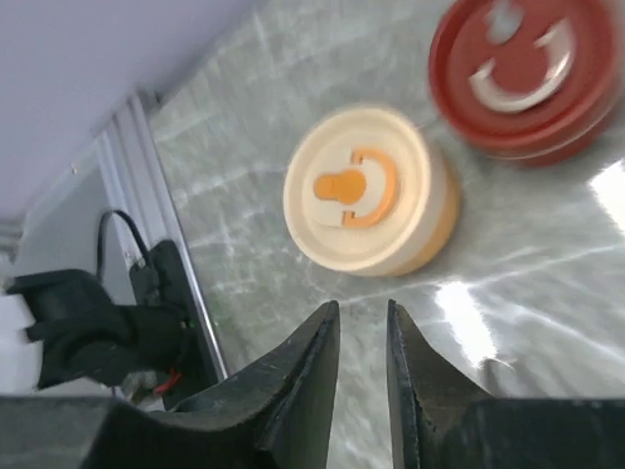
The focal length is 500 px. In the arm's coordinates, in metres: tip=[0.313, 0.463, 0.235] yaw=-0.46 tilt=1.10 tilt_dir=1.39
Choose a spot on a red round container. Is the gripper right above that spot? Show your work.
Red round container: at (536, 23)
Going straight down, the gripper lands at: (527, 323)
Error right in the picture ≈ 0.029 m
Error up in the picture ≈ 0.174 m
Picture right, in the arm's axes = (cos(yaw), sin(yaw)) = (cos(-0.46), sin(-0.46)) = (0.896, -0.444)
Picture up, in the arm's axes = (-sin(yaw), cos(yaw)) = (0.444, 0.896)
Move = error right × picture right + error up × picture up = 0.029 × (0.896, -0.444) + 0.174 × (0.444, 0.896) = (0.103, 0.143) m
Goal = tip + move = (0.313, 0.463) + (0.103, 0.143) = (0.416, 0.606) m
Distance to move = √(0.103² + 0.143²) = 0.176 m
Lined up (within 0.02 m)? 0.176 ≥ 0.02, so no
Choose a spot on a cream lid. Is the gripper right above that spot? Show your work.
Cream lid: at (359, 173)
Going straight down, the gripper lands at: (527, 323)
Error right in the picture ≈ -0.091 m
Error up in the picture ≈ 0.101 m
Picture right, in the arm's axes = (cos(yaw), sin(yaw)) = (cos(-0.46), sin(-0.46)) = (0.896, -0.444)
Picture up, in the arm's axes = (-sin(yaw), cos(yaw)) = (0.444, 0.896)
Move = error right × picture right + error up × picture up = -0.091 × (0.896, -0.444) + 0.101 × (0.444, 0.896) = (-0.037, 0.131) m
Goal = tip + move = (0.313, 0.463) + (-0.037, 0.131) = (0.276, 0.594) m
Distance to move = √((-0.037)² + 0.131²) = 0.136 m
Lined up (within 0.02 m)? 0.136 ≥ 0.02, so no
